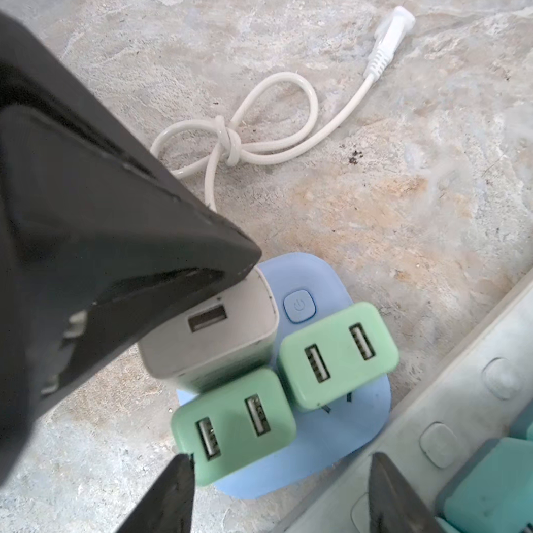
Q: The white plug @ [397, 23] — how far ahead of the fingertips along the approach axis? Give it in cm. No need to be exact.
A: 25 centimetres
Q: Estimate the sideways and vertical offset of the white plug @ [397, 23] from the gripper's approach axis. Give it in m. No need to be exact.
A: right: 0.09 metres, up: 0.13 metres
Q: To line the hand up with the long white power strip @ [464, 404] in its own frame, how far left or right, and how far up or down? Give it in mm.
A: right: 86 millimetres, down: 32 millimetres
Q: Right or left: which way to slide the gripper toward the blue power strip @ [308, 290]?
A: right
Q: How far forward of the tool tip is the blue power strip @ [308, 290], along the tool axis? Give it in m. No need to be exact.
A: 0.10 metres
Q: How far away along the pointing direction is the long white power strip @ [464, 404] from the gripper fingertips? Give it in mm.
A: 54 millimetres
